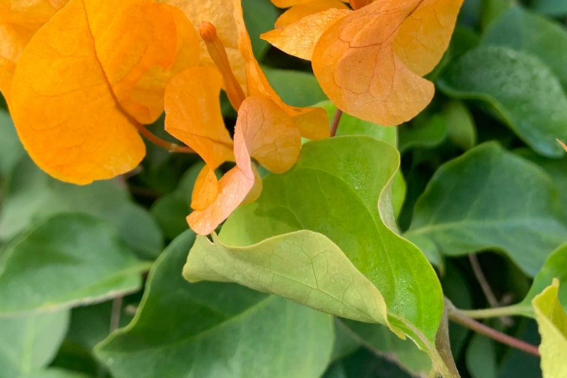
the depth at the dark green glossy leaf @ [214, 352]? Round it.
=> Approx. 19 cm.
